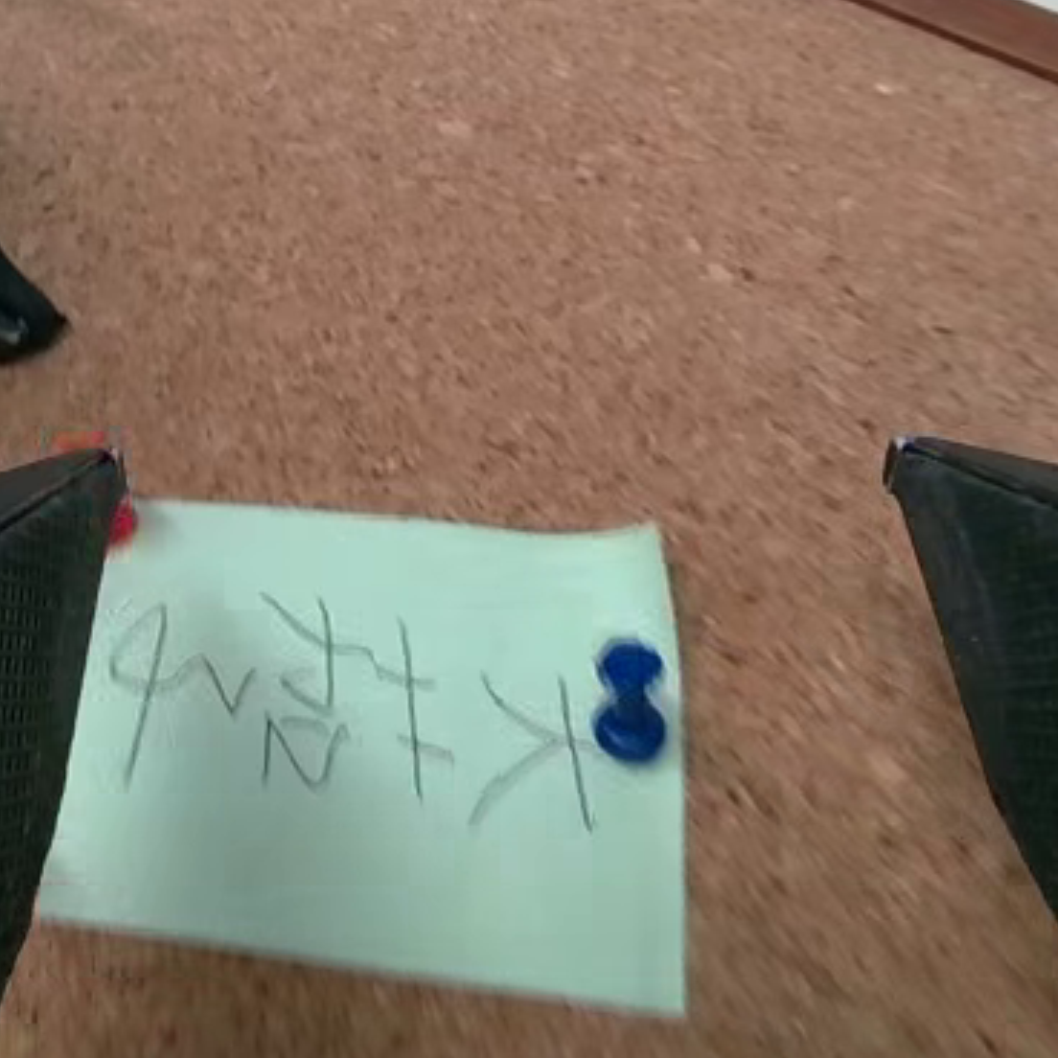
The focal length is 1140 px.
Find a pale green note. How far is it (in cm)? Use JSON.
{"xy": [380, 797], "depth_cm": 11.5}
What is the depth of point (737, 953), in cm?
10.4
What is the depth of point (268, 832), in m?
0.114
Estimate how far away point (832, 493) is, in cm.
13.8
